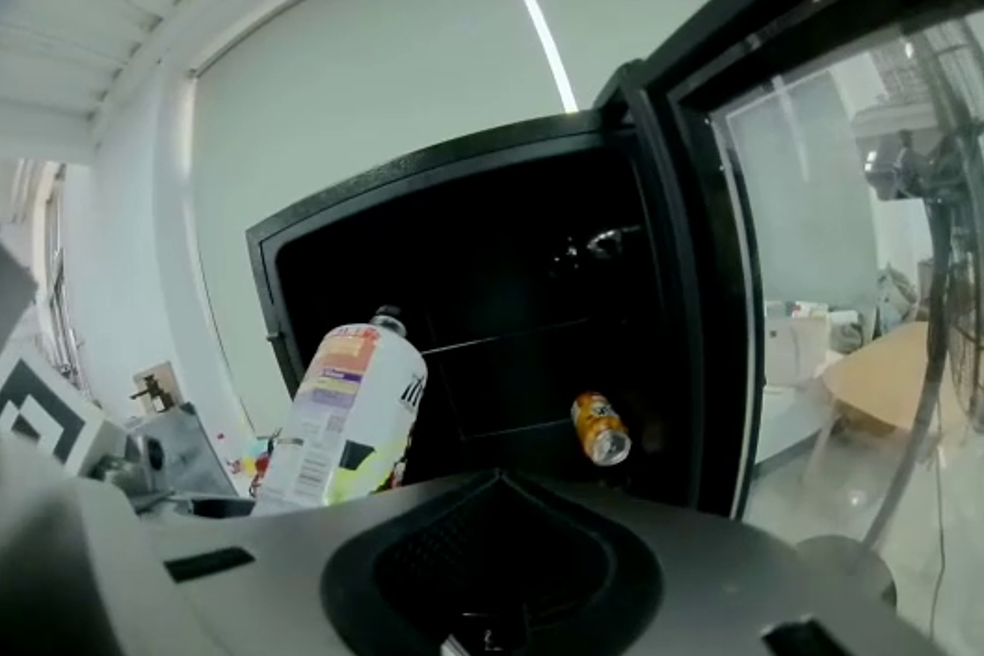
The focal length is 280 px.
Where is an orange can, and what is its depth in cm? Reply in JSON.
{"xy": [599, 428], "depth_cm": 33.5}
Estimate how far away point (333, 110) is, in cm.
83.1
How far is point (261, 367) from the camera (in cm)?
106.7
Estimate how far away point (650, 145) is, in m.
0.144
